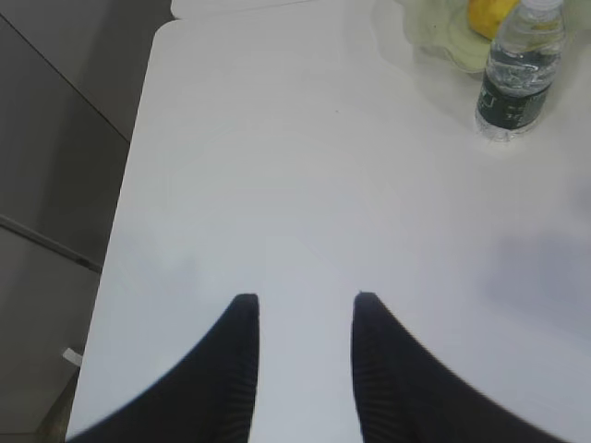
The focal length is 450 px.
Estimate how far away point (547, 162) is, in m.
0.461
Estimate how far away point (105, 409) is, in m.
0.452
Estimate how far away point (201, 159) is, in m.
0.556
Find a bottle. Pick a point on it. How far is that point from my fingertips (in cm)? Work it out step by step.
Where the fingertips would meet: at (305, 325), depth ≈ 12.0 cm
Bottle: at (528, 43), depth ≈ 37.6 cm
Ahead = object depth − fingertip depth = 37.6 − 12.0 = 25.6 cm
Right of the fingertips ≈ 18.8 cm
Down from the fingertips ≈ -16.5 cm
Distance = √(ahead² + right² + down²) = √(25.6² + 18.8² + (-16.5)²) = 35.8 cm
